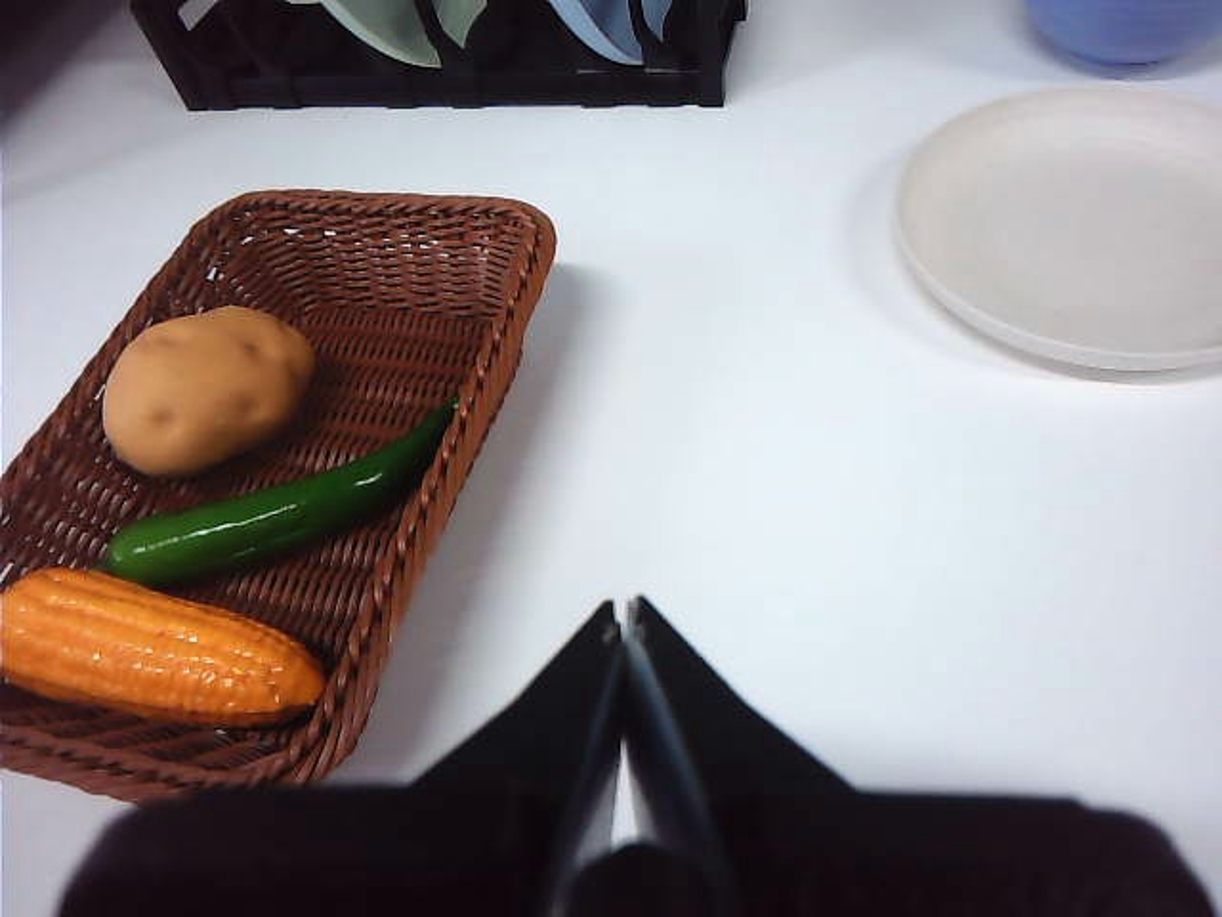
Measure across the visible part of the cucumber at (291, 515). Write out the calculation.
Actual size ≈ 2.6 cm
Edges: (279, 484), (302, 544)
Size in the image = √((302 − 279)² + (544 − 484)²) = 64 px
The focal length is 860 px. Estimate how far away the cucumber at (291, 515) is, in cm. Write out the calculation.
Depth = focal length × actual size ÷ size in the image = 860 × 2.6 ÷ 64 = 34.9 cm
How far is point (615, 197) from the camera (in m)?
0.51
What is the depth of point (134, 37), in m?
0.71
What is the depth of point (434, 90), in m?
0.58
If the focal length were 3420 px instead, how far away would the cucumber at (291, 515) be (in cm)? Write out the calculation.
Depth = focal length × actual size ÷ size in the image = 3420 × 2.6 ÷ 64 = 138.9 cm
